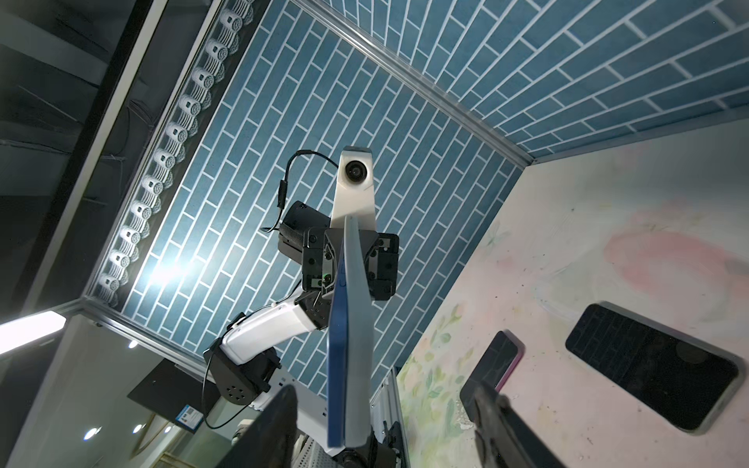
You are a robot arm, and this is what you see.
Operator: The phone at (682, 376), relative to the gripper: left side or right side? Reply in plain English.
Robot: The lateral correction needed for the phone at (682, 376) is to the right.
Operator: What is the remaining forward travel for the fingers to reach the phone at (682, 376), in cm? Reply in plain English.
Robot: Looking down the gripper's axis, the fingertips are behind the phone at (682, 376) by 10.5 cm.
